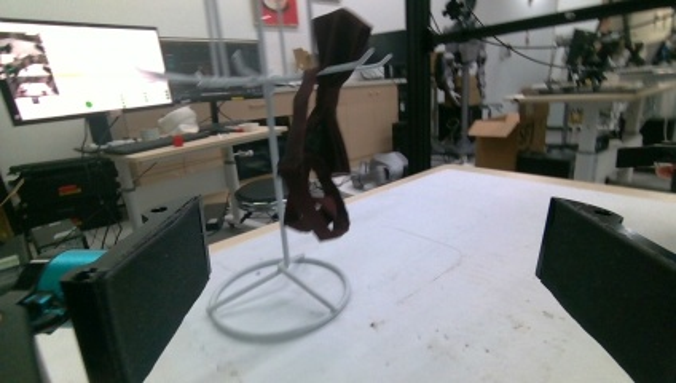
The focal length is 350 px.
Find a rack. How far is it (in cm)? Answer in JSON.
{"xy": [279, 270], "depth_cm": 34.1}
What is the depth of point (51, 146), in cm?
246.6
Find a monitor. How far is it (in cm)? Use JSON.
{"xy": [85, 67], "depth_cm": 139.9}
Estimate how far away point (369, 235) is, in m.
0.463
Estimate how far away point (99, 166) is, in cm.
229.0
